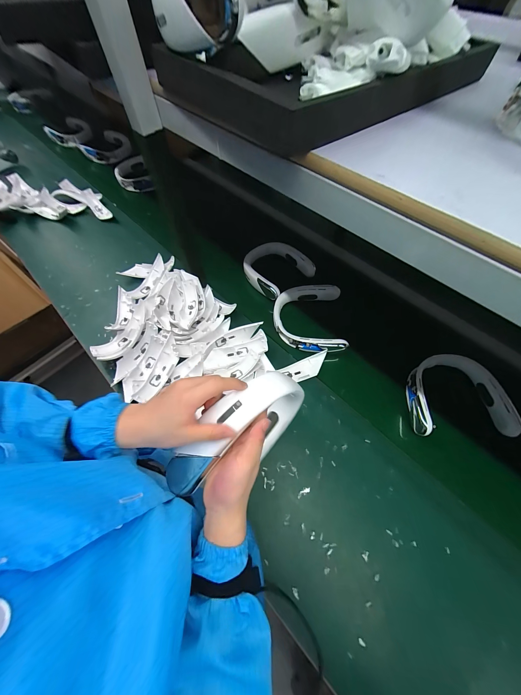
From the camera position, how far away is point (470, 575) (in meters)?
0.435

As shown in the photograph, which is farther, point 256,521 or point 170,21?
point 256,521

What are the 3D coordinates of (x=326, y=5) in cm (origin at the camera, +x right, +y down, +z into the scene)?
(8.3, -43.0, 30.2)

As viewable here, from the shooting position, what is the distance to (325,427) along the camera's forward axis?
0.569 meters

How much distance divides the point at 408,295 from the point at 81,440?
2.882 feet

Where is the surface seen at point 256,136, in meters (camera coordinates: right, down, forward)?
(-0.005, -0.263, 0.299)

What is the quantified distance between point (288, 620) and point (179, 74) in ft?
2.769

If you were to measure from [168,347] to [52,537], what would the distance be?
467mm

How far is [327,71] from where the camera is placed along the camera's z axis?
12.17 inches

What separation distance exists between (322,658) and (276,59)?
3.043ft

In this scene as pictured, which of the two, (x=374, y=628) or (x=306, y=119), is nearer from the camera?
(x=306, y=119)

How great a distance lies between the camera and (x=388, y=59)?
25.4cm

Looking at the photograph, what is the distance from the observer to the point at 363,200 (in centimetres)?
26.0

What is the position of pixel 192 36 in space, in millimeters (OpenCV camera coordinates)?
(-82, -374, 289)

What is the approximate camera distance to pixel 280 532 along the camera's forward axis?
47.6 centimetres

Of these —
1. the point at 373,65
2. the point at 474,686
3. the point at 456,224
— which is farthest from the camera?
the point at 474,686

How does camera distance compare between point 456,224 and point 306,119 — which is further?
point 306,119

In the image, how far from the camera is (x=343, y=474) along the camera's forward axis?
0.523 m

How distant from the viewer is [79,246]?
0.865m

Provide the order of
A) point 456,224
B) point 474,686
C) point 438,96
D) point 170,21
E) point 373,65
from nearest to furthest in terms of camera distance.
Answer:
point 456,224 < point 373,65 < point 170,21 < point 438,96 < point 474,686

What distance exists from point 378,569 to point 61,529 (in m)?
0.532

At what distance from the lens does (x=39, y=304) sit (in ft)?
2.725

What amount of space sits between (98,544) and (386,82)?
546mm
